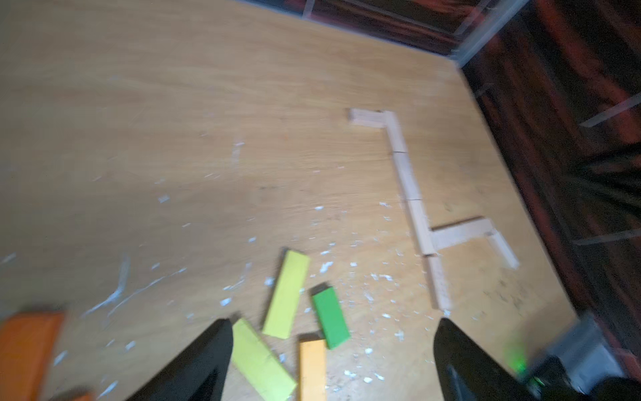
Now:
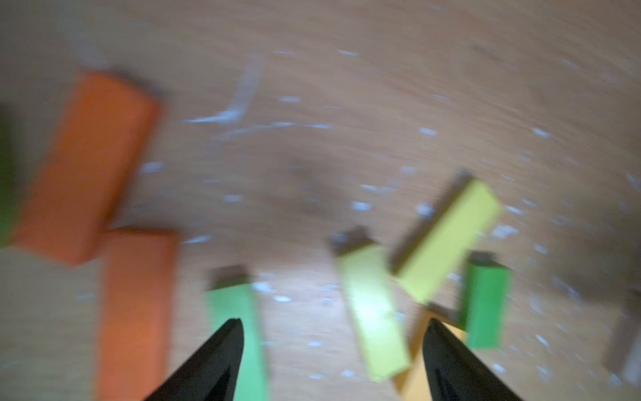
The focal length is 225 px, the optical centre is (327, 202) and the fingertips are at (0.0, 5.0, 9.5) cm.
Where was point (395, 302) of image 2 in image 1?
[272, 348]
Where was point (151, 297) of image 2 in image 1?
out of view
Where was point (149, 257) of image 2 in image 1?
out of view
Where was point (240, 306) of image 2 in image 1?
out of view
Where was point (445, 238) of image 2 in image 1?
[283, 291]
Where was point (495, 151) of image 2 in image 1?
[297, 228]
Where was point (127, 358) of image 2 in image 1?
out of view
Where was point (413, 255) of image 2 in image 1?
[268, 312]
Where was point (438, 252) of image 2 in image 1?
[283, 301]
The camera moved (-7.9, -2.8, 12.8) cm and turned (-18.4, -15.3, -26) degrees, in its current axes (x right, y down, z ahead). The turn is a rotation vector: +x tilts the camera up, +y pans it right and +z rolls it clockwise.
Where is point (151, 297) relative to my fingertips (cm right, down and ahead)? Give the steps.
Same point in image 1: out of view, so can't triangulate
Depth ≈ 12.1 cm
Right of the camera ≈ -9.5 cm
Down from the camera ≈ 4.8 cm
Offset = (right, down, depth) − fingertips = (-9.5, 4.8, 12.1) − (0.0, 5.0, 9.5) = (-9.5, -0.2, 2.6) cm
If I closed now, would that point be between the fingertips? no
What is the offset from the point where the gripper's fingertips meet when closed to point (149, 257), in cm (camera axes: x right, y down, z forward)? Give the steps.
Same point in image 1: out of view, so can't triangulate
Depth ≈ 11.9 cm
Right of the camera ≈ -9.5 cm
Down from the camera ≈ 2.7 cm
Offset = (right, down, depth) − fingertips = (-9.5, 2.7, 11.9) − (0.0, 5.0, 9.5) = (-9.5, -2.3, 2.4) cm
If I closed now, would that point be between the fingertips? no
